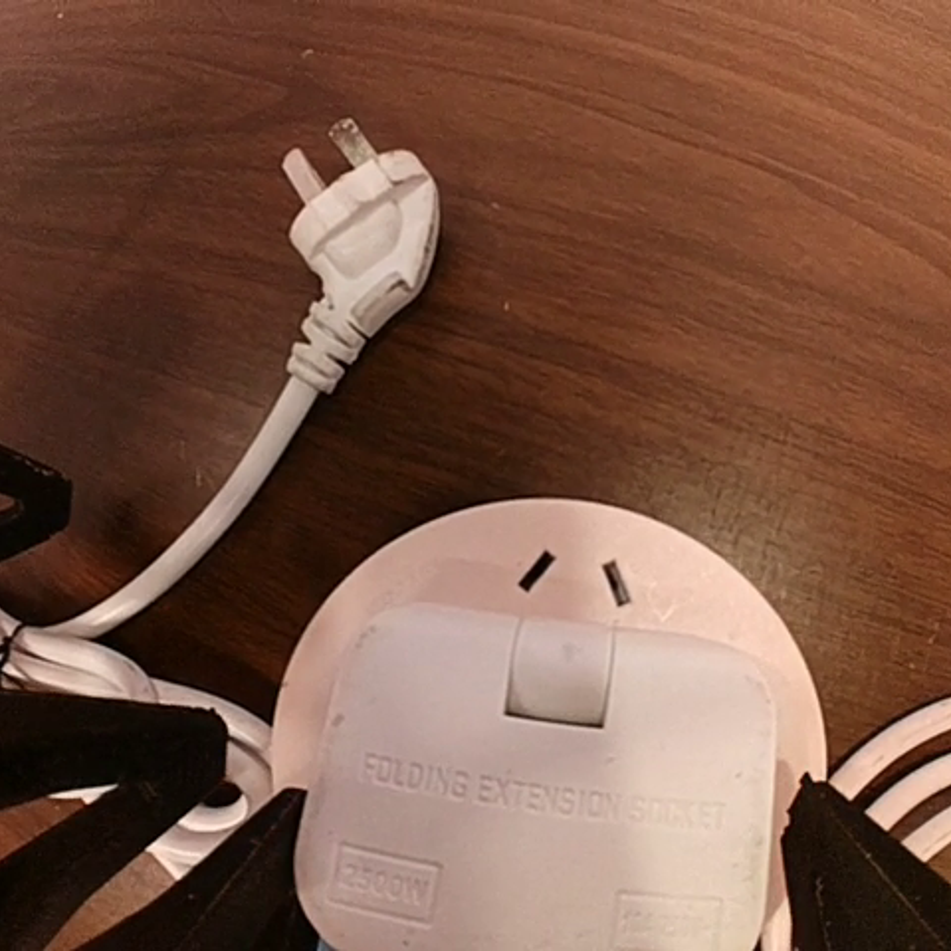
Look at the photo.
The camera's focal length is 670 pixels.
A graduated filter darkens the photo progressively toward its bottom edge. Which of the round pink socket at (694, 575) or the white plug block at (535, 773) gets darkened more?
Options: the round pink socket | the white plug block
the white plug block

Setting something down next to the round pink socket at (694, 575) but not between the white plug block at (535, 773) and the round pink socket at (694, 575), which side of the round pink socket at (694, 575) should it go, right or left?
Options: left | right
right

Split the photo with one vertical cut so the white plug block at (535, 773) and the round pink socket at (694, 575) land in different parts: is the round pink socket at (694, 575) in the left or right part?
Options: left | right
right

